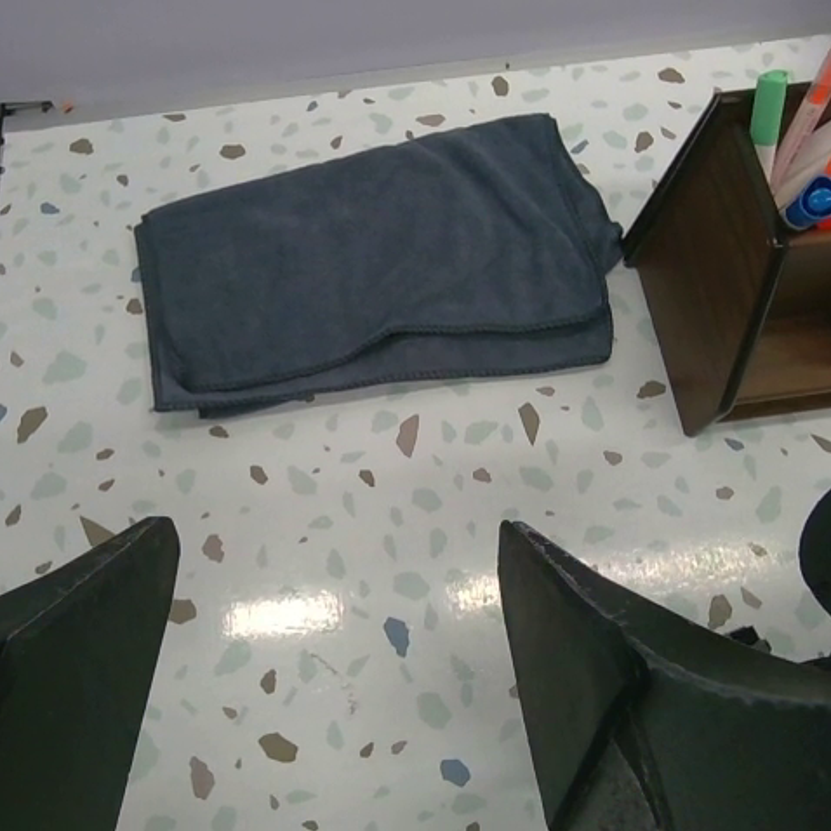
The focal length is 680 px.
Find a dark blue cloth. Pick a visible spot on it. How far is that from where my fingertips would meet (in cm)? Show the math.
Where the fingertips would meet: pixel (335, 534), depth ≈ 14.8 cm
Dark blue cloth: pixel (440, 256), depth ≈ 44.1 cm
Ahead = object depth − fingertip depth = 44.1 − 14.8 = 29.3 cm
Right of the fingertips ≈ 5.2 cm
Down from the fingertips ≈ -13.3 cm
Straight-line distance = √(ahead² + right² + down²) = √(29.3² + 5.2² + (-13.3)²) = 32.6 cm
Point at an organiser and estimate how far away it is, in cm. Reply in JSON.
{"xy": [804, 317], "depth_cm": 37.6}
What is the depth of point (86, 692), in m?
0.099
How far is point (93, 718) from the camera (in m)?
0.102
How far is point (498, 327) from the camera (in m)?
0.419
